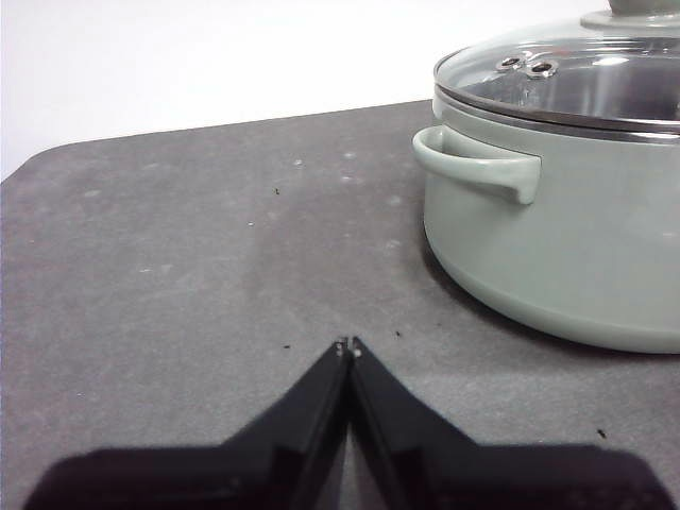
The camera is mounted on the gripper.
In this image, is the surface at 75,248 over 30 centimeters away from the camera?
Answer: yes
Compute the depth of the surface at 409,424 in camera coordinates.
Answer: Around 8.5 centimeters.
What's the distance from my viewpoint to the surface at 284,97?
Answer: Somewhere near 75.0 centimeters.
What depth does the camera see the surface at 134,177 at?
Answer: Depth: 58.5 centimeters.
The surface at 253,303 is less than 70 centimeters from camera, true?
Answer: yes
